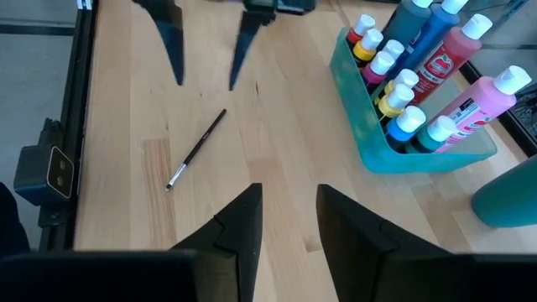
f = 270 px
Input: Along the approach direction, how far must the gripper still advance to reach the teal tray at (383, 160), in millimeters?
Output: 243 millimeters
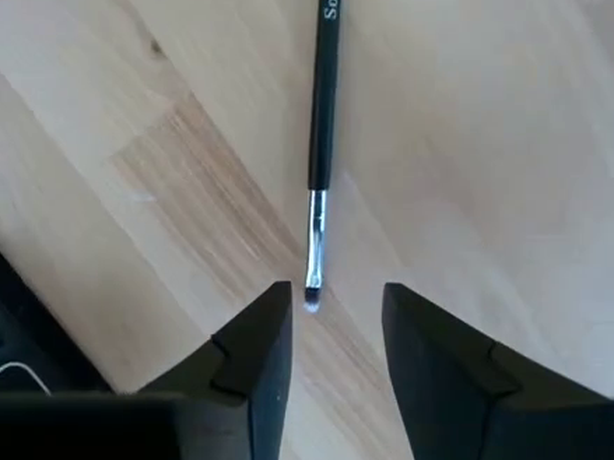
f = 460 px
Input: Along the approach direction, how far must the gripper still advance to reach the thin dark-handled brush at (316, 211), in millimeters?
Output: 30 millimeters
